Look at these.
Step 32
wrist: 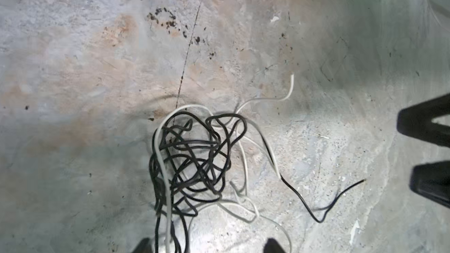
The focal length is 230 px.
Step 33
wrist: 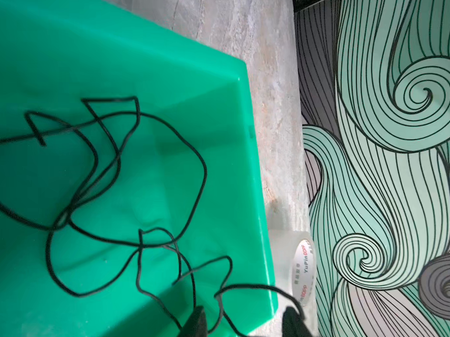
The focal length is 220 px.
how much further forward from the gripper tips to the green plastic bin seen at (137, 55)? about 2.2cm
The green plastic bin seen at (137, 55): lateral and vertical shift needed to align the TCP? left 3.3cm / up 9.2cm
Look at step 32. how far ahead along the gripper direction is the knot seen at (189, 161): about 7.3cm
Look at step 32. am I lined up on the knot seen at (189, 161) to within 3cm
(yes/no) yes
